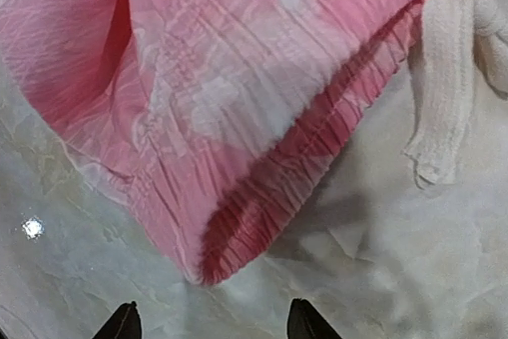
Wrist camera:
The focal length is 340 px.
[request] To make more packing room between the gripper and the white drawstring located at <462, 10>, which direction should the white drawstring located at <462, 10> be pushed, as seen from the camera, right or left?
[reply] right
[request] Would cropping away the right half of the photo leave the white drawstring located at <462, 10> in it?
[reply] no
